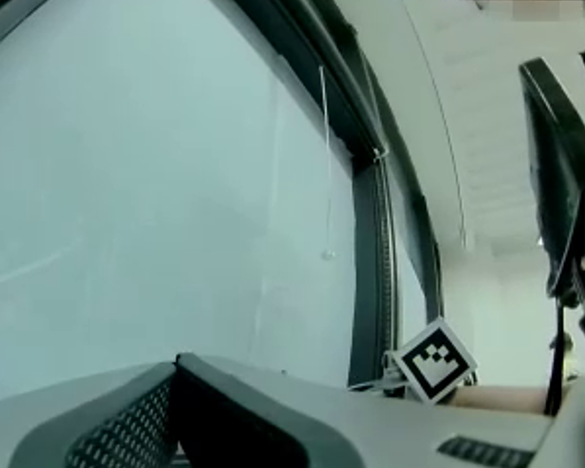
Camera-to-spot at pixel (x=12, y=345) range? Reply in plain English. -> Its depth is about 12.8 cm.
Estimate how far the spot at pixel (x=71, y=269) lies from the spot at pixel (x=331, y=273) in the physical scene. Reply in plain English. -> They're about 51.6 cm apart.
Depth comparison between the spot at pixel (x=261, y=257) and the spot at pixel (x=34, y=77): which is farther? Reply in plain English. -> The spot at pixel (x=261, y=257) sits farther back.
